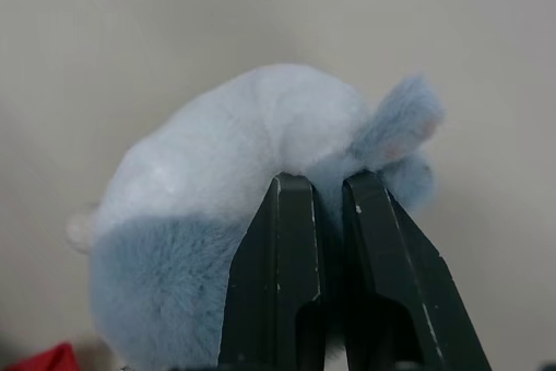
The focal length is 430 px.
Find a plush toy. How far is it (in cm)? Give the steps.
Pixel: (165, 231)
Edge pixels: (94, 317), (366, 104)
Apparent size = √((366 - 94)² + (317 - 104)²) = 345 px
Physical size ≈ 8.1 cm
Depth = focal length · physical size / apparent size = 430 · 8.1 / 345 = 10.1 cm
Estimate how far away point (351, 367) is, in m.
0.071
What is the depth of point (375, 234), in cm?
6.8
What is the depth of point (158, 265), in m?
0.095
